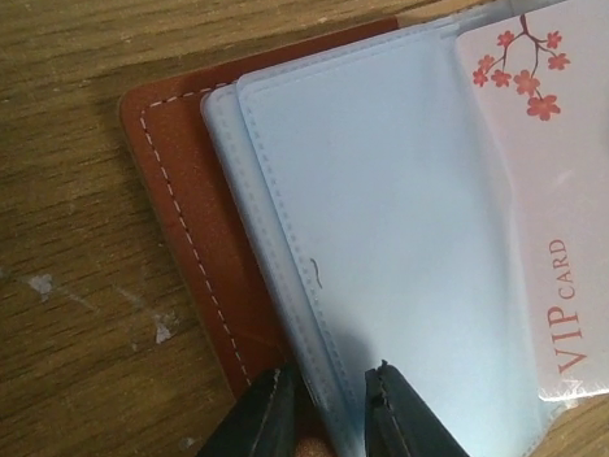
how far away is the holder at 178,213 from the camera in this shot I'd say 9.1 centimeters.
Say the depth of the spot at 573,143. 10.3 centimeters.
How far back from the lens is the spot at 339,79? 9.3 centimeters from the camera.
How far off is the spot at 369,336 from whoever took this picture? 9.8 centimeters.
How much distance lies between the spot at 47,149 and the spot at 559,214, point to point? About 9.9 centimeters, straight-line.
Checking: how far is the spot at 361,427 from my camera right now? 9.8 centimeters or so.
